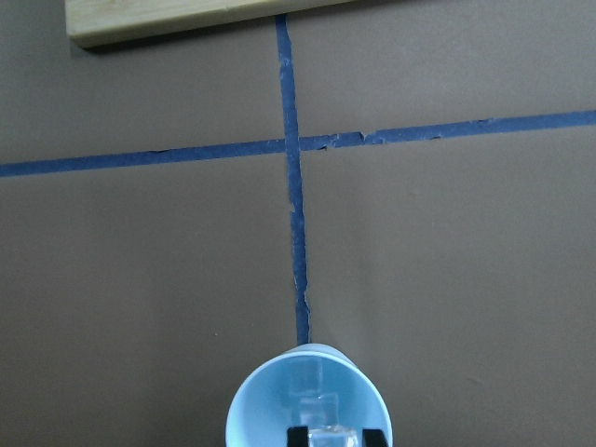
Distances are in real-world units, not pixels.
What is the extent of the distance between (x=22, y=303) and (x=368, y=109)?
0.280 meters

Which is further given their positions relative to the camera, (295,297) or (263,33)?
(263,33)

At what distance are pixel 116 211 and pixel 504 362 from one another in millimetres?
279

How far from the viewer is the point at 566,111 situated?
0.934 feet

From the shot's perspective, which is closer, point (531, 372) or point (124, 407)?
point (531, 372)

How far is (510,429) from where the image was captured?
268mm

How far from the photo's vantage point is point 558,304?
0.897 ft

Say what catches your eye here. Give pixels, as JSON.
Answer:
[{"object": "ice cube", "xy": [307, 380]}]

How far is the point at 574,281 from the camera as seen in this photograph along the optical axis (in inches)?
10.78

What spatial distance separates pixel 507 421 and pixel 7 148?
394 mm

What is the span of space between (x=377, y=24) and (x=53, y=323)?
31.0 cm

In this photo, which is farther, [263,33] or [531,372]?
[263,33]

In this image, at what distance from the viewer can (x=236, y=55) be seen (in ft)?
1.018

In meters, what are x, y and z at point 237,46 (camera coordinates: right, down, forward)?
(-0.044, -0.127, 0.311)

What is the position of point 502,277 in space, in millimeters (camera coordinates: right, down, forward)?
(131, 36, 278)

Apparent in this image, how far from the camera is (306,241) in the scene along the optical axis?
0.292 meters

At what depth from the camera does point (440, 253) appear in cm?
28.3

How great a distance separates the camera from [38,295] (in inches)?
12.03
